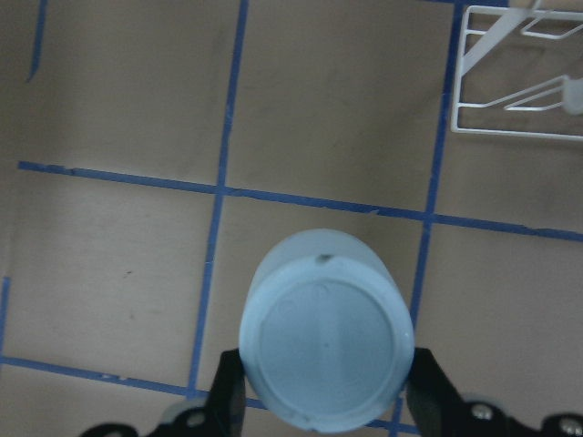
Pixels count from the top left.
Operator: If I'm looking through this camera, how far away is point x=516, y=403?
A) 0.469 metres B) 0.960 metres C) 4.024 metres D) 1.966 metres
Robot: A) 0.469 metres
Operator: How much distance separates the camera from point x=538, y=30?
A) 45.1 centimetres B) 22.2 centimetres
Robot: A) 45.1 centimetres
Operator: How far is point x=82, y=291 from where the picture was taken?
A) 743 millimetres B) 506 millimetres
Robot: B) 506 millimetres
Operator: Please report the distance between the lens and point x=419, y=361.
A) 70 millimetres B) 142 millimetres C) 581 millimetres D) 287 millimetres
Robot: B) 142 millimetres
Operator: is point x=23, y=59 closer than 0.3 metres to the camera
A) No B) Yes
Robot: A) No
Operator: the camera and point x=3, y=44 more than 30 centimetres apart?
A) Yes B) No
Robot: A) Yes
